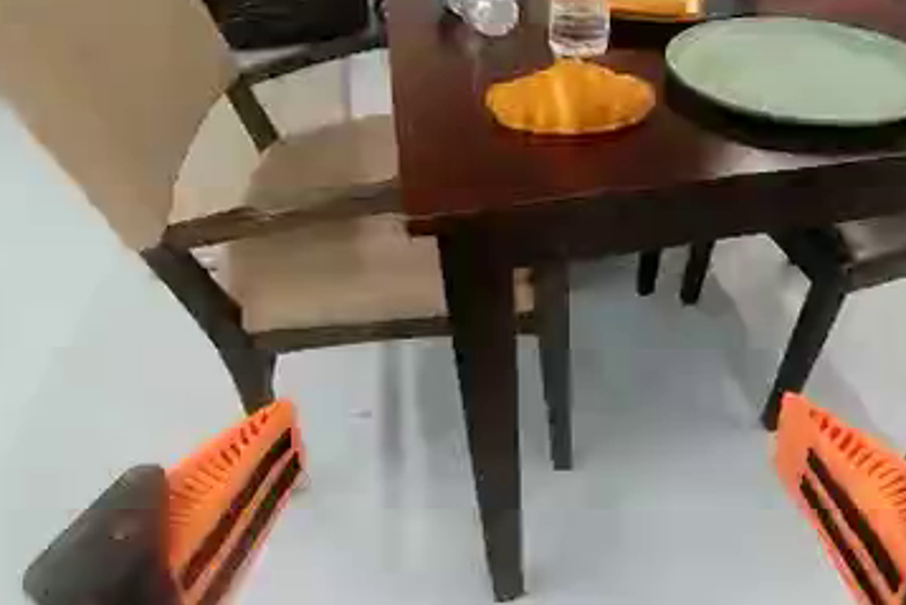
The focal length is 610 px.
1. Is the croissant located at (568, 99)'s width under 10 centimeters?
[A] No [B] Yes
B
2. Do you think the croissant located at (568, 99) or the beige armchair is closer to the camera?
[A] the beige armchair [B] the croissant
B
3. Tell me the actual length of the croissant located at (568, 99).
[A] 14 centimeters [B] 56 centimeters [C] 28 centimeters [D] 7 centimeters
A
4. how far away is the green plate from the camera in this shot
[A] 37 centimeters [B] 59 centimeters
B
